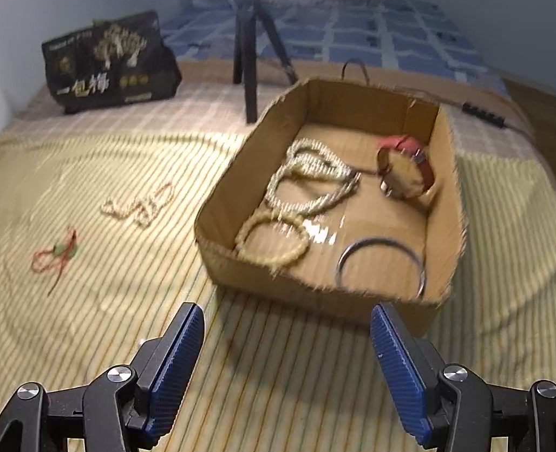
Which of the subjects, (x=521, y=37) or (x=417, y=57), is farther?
(x=521, y=37)

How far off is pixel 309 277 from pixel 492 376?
0.164m

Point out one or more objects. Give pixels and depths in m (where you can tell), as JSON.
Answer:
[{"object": "cardboard box", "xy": [449, 198], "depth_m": 0.244}, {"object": "red-strapped watch", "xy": [405, 165]}, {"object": "tripod", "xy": [249, 41], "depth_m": 0.381}, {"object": "metal bangle", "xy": [381, 266]}]

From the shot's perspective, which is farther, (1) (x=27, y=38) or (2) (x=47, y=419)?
(1) (x=27, y=38)

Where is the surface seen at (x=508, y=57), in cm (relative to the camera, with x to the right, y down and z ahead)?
(117.8, -86.6, 124.5)

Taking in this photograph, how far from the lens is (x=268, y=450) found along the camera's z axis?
17.7cm

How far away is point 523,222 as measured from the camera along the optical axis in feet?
0.898

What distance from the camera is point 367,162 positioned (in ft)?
1.116

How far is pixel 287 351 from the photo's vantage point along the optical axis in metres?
0.221

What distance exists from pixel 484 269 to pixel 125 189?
370mm

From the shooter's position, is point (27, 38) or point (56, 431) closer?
point (56, 431)

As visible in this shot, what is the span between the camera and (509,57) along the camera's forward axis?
4.081 feet

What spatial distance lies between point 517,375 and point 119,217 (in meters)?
0.388

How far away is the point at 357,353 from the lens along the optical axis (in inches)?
8.50

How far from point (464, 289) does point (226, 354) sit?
19.3 cm

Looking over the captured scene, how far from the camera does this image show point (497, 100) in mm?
471

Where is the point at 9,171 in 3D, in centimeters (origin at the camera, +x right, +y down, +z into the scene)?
(-41.8, -8.2, 39.0)

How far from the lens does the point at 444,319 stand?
0.224m
